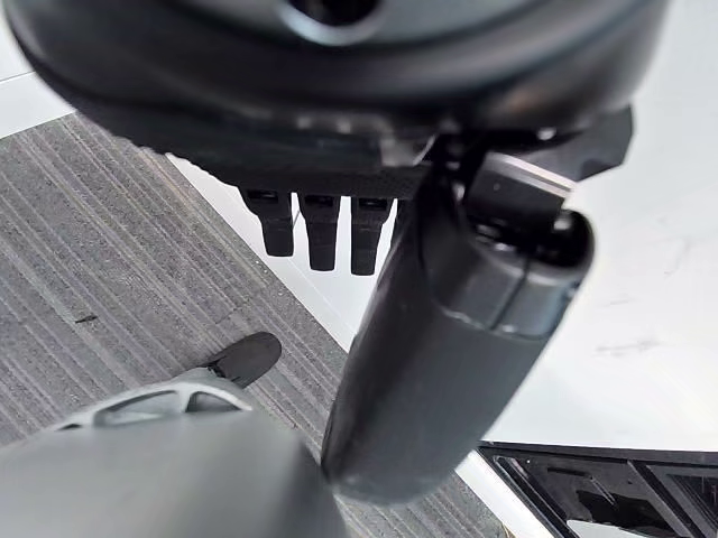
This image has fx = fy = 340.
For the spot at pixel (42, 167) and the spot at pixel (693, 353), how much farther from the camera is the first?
35.4 cm

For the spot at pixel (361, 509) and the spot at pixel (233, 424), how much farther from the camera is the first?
43.0 cm

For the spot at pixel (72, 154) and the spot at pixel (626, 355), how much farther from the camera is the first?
34.4 cm

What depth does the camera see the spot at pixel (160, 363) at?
54.7 cm

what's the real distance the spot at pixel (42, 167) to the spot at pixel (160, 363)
38.0 cm

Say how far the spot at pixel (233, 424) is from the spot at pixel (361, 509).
53.9 cm

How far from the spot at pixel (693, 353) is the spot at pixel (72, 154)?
84.4 cm

